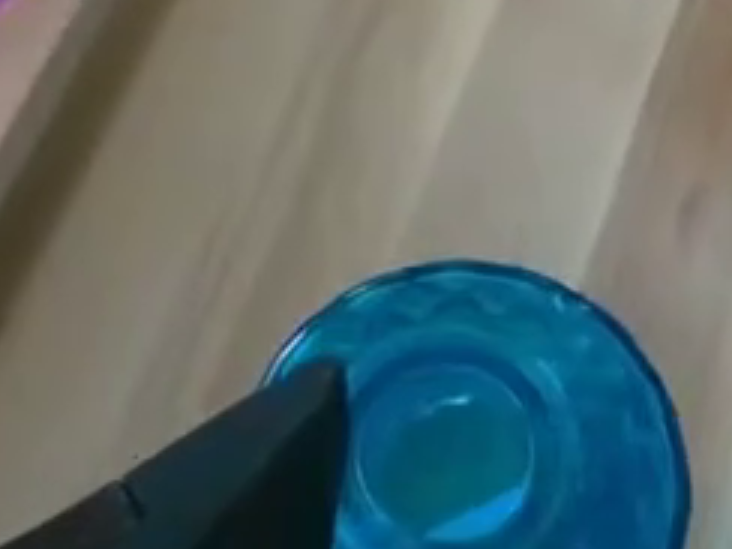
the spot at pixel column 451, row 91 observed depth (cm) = 24
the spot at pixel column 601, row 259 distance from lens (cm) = 23
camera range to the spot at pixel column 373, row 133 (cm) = 24
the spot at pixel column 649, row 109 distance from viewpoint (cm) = 23
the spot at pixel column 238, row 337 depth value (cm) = 23
